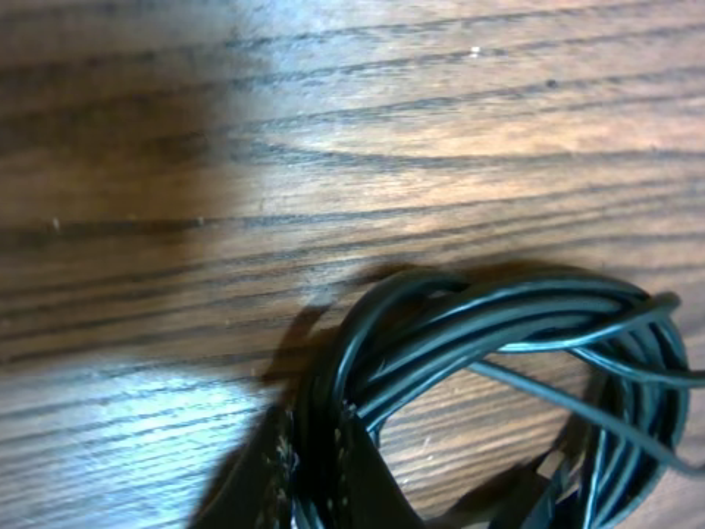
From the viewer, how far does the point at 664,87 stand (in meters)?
0.116

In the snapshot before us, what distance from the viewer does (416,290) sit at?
106 millimetres

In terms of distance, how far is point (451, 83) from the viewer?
9.5 centimetres

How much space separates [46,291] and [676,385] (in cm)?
15.8

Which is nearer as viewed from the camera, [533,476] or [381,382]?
[381,382]

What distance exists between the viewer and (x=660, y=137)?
12.1 centimetres

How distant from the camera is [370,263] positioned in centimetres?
10.4

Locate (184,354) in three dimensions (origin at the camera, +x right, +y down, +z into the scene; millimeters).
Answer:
(-34, 18, 95)

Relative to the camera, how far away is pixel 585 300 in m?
0.119

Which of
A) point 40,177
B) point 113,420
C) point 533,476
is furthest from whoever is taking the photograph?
point 533,476

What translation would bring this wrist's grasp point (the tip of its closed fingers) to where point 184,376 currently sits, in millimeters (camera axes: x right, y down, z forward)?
(-28, -11, 2)

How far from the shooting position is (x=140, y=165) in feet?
0.262

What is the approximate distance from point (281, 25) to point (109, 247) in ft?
0.161

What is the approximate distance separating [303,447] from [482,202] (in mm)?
65

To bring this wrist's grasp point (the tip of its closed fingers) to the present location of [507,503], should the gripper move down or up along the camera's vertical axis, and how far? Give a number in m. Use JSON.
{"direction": "down", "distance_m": 0.037}

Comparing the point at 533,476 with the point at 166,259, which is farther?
the point at 533,476

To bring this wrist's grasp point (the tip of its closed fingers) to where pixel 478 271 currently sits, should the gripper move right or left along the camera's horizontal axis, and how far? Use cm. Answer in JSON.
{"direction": "right", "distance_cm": 3.7}

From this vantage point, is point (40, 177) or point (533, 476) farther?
point (533, 476)

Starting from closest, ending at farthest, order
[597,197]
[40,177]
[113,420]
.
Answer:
[40,177] → [113,420] → [597,197]

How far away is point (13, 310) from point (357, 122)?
71 mm

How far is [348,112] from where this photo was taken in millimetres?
90

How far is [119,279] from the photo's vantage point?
0.085 meters

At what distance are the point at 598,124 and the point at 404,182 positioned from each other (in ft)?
0.163

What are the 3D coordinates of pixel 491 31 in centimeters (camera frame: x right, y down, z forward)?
(2.7, -4.5, 9.5)

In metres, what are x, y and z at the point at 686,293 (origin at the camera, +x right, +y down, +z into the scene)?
(0.099, 0.009, 0.147)

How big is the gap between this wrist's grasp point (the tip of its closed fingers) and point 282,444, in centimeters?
1.8

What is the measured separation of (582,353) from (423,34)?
89mm
